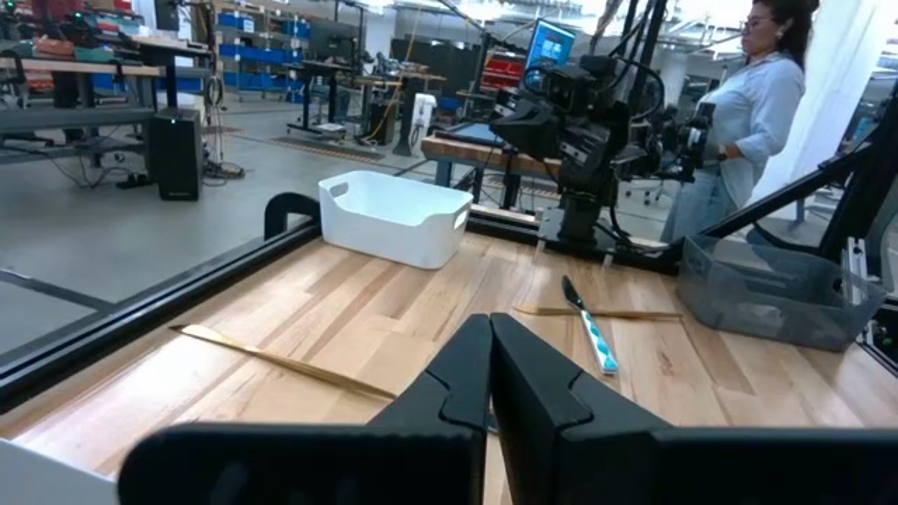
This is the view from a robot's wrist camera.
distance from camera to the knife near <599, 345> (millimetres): 476
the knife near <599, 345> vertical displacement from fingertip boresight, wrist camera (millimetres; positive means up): -195
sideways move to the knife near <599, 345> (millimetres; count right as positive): 144
